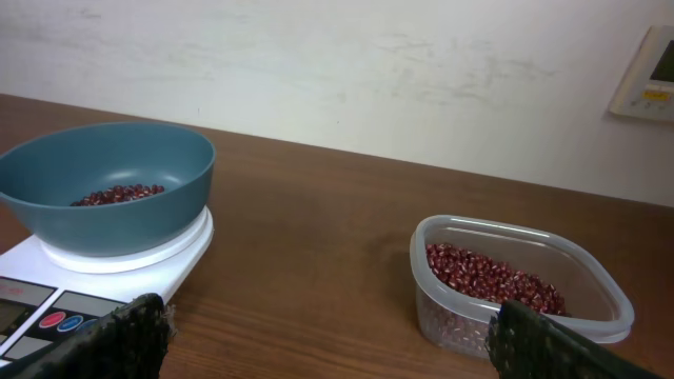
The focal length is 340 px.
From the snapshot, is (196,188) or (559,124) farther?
(559,124)

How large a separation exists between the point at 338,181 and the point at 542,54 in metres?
0.361

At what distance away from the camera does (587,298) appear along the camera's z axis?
0.284 meters

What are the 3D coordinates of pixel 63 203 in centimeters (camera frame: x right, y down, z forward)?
(-26.1, 1.4, 32.7)

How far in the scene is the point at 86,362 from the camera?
0.065 m

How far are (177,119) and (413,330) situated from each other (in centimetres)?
57.8

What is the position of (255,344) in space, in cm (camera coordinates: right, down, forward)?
(-6.3, 12.5, 27.2)

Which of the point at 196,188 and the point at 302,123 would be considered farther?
the point at 302,123

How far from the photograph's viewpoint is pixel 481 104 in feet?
1.823

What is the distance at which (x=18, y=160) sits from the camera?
0.292m

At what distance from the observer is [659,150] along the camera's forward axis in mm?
544

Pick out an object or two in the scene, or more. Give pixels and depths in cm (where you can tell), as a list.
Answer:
- scale (63, 279): 27.7 cm
- clear plastic tub (522, 284)

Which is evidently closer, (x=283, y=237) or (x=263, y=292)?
(x=263, y=292)

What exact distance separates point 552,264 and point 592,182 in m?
0.371

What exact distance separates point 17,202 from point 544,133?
66.3cm

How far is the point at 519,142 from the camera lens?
0.575 m

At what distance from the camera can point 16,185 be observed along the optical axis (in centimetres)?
28.2

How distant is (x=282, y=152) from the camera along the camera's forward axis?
60.0 centimetres
